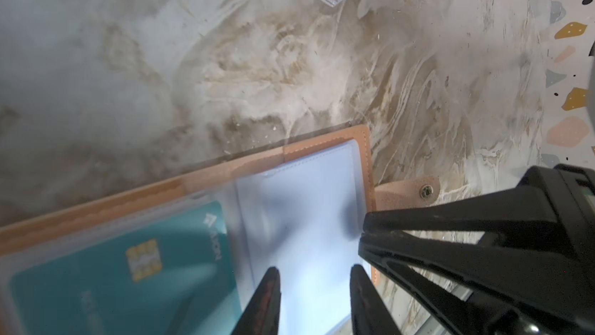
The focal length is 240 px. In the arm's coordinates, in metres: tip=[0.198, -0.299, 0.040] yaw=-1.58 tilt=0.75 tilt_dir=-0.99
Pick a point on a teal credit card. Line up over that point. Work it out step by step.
Teal credit card: pixel (144, 289)
Spot straight below the gripper: (280, 257)
Error right in the image ≈ -0.052 m
Error up in the image ≈ 0.008 m (measured in the arm's xy plane; from this camera angle, the point appears below the landing spot)
Image right, in the arm's axes = (cos(yaw), sin(yaw)) = (cos(-1.58), sin(-1.58)) = (-0.009, -1.000)
Image up, in the arm's axes = (-sin(yaw), cos(yaw)) = (1.000, -0.009)
Move = error right * image right + error up * image up = -0.052 * (-0.009, -1.000) + 0.008 * (1.000, -0.009) = (0.008, 0.052) m
New position = tip + move = (0.198, -0.299) + (0.008, 0.052) = (0.206, -0.247) m
Length of the move = sqrt(0.008^2 + 0.052^2) = 0.053 m
Lined up already (within 0.02 m)? 0.053 >= 0.02, so no
